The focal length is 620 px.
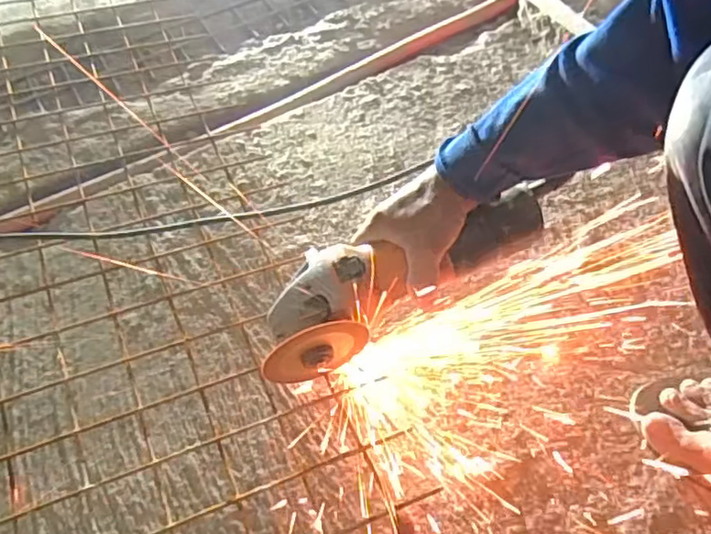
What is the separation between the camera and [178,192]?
2.525ft

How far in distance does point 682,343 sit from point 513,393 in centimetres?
18.4

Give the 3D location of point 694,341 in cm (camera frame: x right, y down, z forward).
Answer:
(34.3, 7.6, 63.8)

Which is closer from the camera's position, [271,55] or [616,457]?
[616,457]

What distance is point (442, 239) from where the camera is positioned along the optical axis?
20.42 inches

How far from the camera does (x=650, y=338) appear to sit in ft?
2.111

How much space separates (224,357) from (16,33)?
60.7 cm

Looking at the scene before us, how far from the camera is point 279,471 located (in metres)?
0.577

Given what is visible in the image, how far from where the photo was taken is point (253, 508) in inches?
22.06

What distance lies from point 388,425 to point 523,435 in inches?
5.07

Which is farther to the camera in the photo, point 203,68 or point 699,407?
point 203,68

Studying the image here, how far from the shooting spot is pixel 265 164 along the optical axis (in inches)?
31.24

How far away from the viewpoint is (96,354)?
65.3 centimetres

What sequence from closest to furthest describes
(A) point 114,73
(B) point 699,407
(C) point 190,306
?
(B) point 699,407
(C) point 190,306
(A) point 114,73

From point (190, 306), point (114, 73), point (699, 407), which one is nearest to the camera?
point (699, 407)

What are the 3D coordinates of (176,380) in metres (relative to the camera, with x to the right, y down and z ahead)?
(-0.184, 0.116, 0.633)

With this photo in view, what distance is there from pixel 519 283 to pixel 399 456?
222mm

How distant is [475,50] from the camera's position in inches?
36.19

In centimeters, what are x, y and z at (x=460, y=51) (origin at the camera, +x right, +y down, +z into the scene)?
(15.5, -31.8, 92.2)

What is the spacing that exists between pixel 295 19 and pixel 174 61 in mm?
201

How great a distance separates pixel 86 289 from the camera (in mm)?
695

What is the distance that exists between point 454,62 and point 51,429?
707mm
